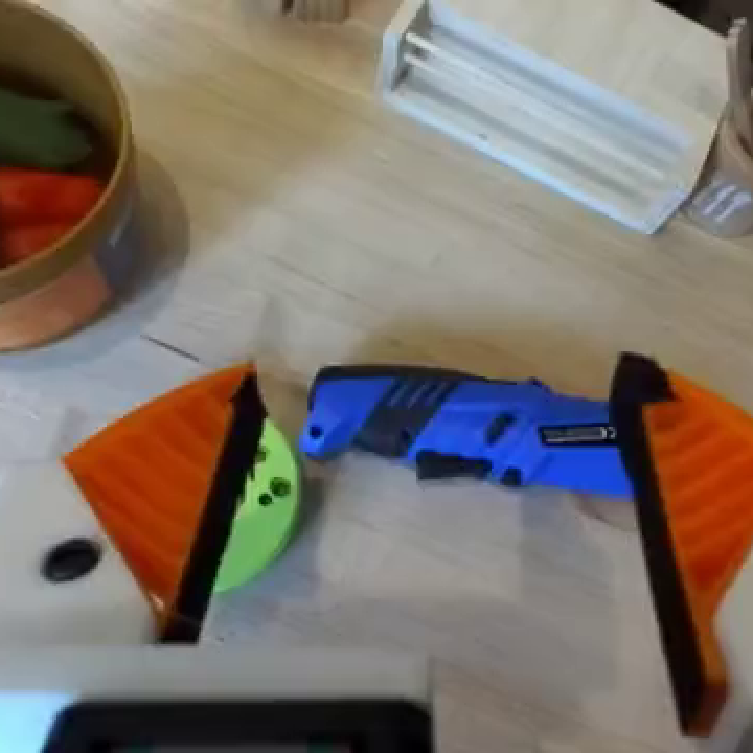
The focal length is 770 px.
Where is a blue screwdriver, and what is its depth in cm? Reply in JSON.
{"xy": [469, 427], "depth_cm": 35.2}
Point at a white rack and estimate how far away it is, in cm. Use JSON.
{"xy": [544, 105], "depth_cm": 44.2}
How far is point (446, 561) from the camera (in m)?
0.371
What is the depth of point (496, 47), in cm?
43.0
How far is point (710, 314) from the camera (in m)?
0.450
